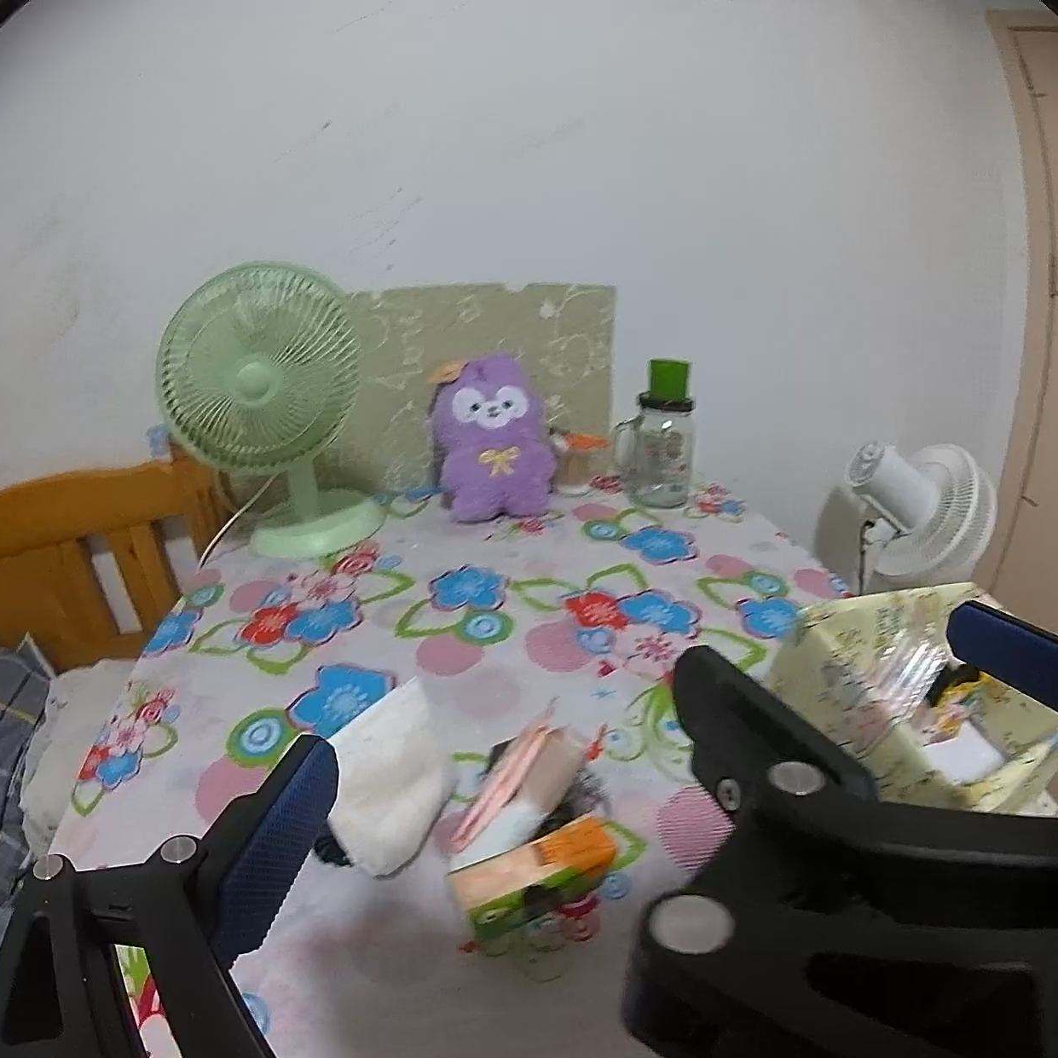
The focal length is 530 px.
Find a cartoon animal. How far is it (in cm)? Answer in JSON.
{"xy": [488, 409], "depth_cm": 60.1}
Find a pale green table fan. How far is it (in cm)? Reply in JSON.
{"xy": [261, 348], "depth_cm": 39.2}
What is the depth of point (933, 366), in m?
0.76
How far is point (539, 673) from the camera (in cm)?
38.4
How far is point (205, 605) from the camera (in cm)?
46.4
